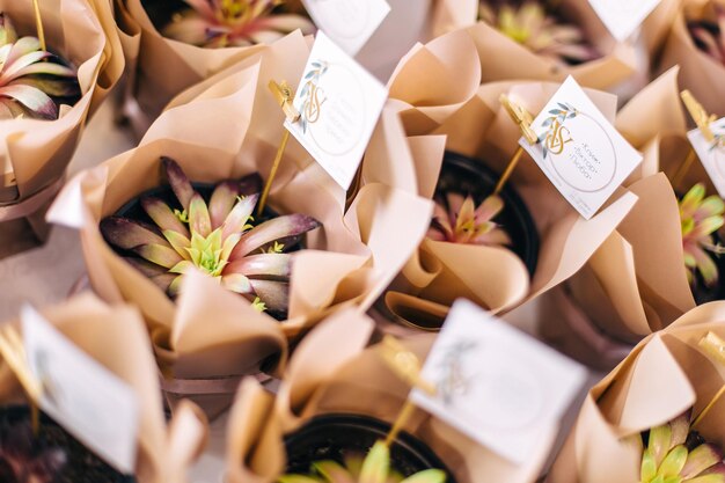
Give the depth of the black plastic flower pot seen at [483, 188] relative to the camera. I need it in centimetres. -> Around 58.4 centimetres.
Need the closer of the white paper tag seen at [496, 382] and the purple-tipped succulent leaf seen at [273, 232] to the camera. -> the white paper tag
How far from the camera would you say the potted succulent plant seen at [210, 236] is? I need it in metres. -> About 0.512 metres from the camera.
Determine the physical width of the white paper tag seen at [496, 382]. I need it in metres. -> The white paper tag seen at [496, 382]: about 0.050 metres.
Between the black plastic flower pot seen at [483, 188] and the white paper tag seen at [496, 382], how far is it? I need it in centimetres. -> 17.5 centimetres
